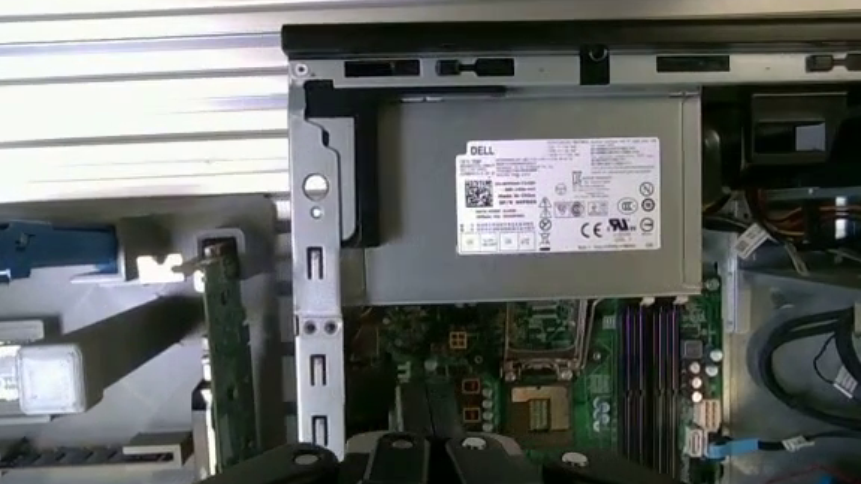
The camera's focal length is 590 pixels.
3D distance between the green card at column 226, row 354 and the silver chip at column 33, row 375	10.0 centimetres.
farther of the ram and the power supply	The ram.
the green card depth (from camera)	31.8 centimetres.
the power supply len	12.2 centimetres.
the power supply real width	7.6 centimetres.
